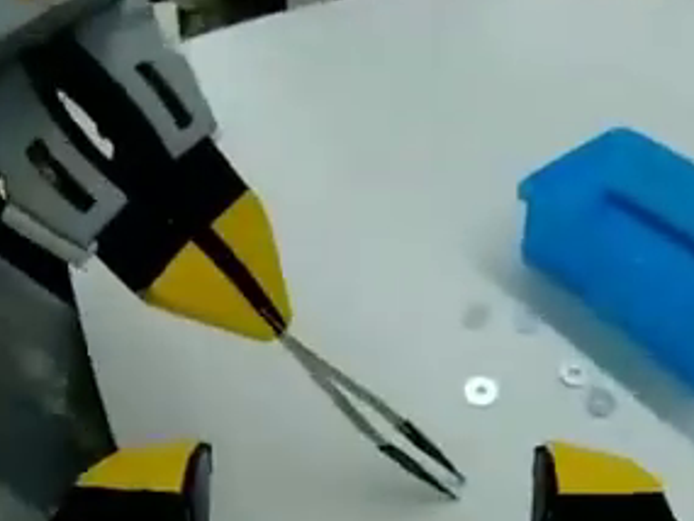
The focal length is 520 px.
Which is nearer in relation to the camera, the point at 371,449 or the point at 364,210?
the point at 371,449

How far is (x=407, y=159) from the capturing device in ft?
1.318

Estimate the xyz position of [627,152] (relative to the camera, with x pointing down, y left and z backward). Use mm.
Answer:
(-71, -195, -315)

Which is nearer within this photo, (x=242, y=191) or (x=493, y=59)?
(x=242, y=191)

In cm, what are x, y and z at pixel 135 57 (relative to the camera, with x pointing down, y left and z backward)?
(-6.2, 6.8, -14.4)

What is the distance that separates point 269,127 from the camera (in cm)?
46.3

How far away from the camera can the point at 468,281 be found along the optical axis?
299mm

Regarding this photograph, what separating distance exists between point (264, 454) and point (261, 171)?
0.241 meters

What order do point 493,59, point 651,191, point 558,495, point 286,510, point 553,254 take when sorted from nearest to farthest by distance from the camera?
point 558,495 → point 286,510 → point 553,254 → point 651,191 → point 493,59

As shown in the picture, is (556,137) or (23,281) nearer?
(23,281)

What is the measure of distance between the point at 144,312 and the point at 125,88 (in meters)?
0.193

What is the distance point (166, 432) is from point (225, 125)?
1.044 feet

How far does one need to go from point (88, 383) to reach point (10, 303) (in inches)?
2.66

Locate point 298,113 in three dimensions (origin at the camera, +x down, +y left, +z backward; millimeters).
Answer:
(-140, 47, -476)

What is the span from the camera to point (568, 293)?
0.283 metres

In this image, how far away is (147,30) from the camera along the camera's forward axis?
14.6 centimetres

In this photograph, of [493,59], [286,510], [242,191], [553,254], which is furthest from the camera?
[493,59]

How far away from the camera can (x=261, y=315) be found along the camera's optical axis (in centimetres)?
17.2

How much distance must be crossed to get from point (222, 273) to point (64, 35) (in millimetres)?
91

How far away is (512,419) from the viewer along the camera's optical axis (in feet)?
0.756

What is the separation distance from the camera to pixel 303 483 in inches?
8.62

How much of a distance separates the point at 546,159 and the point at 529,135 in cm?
3.9

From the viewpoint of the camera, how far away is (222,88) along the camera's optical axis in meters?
0.542
